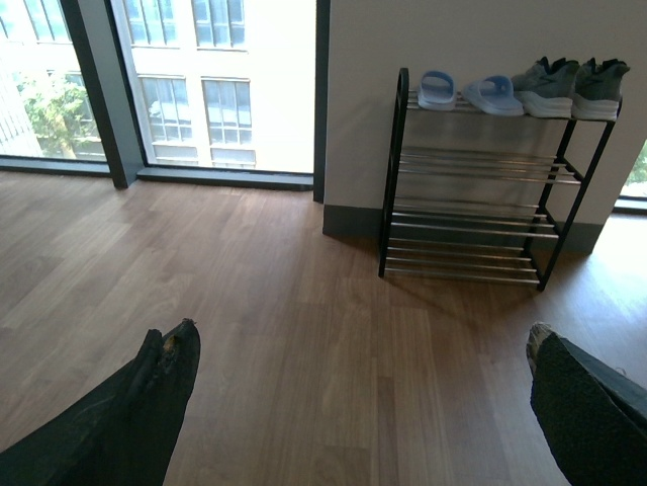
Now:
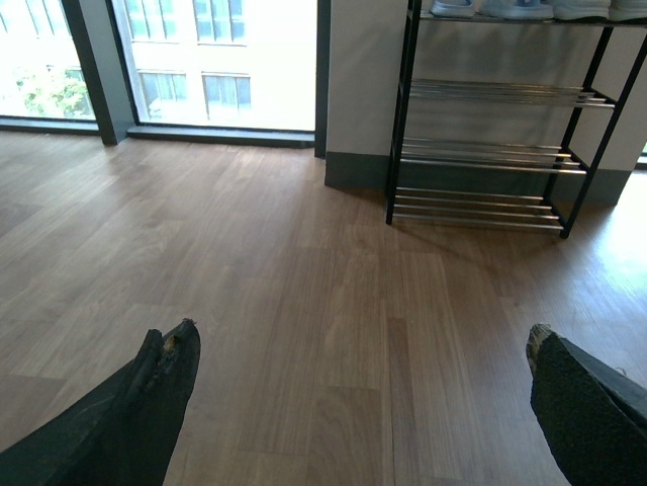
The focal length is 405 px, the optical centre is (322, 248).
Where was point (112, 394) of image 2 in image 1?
on the gripper
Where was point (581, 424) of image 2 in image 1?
on the gripper
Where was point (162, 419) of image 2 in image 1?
on the gripper
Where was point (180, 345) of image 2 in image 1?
on the gripper
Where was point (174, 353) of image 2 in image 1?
on the gripper
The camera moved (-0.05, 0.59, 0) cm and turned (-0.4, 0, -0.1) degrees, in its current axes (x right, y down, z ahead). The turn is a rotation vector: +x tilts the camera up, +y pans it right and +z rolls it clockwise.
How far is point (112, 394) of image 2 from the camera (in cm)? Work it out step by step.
In image 1: it moves with the camera, so can't triangulate
Estimated depth ≈ 7.2 cm
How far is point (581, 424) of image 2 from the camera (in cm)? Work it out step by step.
In image 1: it moves with the camera, so can't triangulate
Estimated depth ≈ 7.9 cm
